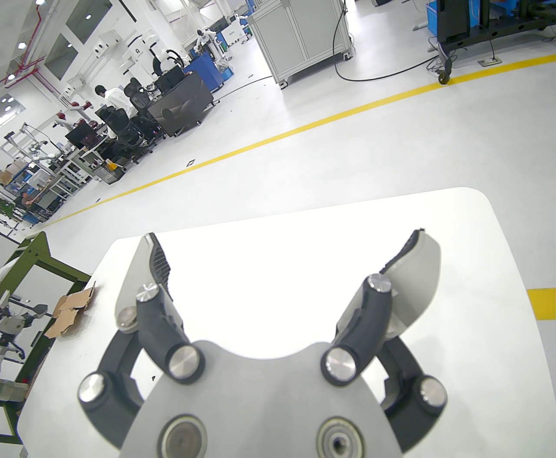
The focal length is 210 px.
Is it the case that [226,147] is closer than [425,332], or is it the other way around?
[425,332]

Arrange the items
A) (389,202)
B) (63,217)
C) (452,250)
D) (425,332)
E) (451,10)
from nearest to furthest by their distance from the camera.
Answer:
(425,332), (452,250), (389,202), (451,10), (63,217)

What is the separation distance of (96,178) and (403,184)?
446.7 centimetres

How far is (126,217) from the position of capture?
2196 millimetres

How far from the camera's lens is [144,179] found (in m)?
2.697

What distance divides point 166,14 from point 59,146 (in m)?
4.023

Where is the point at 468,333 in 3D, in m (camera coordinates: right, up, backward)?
(0.200, -0.120, -0.194)

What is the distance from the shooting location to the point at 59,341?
51.3 centimetres

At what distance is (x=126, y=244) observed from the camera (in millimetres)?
663

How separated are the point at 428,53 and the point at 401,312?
2.538 m

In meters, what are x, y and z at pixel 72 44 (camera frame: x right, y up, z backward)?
(-4.876, 4.173, -4.357)

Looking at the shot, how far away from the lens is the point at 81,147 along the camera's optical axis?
287.6 centimetres

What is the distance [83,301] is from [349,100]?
2.100 m

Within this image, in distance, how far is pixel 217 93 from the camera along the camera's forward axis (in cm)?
372.1

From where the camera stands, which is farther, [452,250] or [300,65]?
[300,65]

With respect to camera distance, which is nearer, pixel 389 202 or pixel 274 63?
pixel 389 202

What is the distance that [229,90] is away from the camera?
11.419ft

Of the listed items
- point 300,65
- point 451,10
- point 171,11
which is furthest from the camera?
point 171,11

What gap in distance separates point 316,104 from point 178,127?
205.3cm

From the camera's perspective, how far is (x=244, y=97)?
9.722 feet

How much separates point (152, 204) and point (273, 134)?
1.414m

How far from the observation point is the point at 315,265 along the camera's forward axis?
325 mm

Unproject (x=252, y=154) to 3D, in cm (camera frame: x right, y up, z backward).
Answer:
(-20.6, 57.8, -188.7)
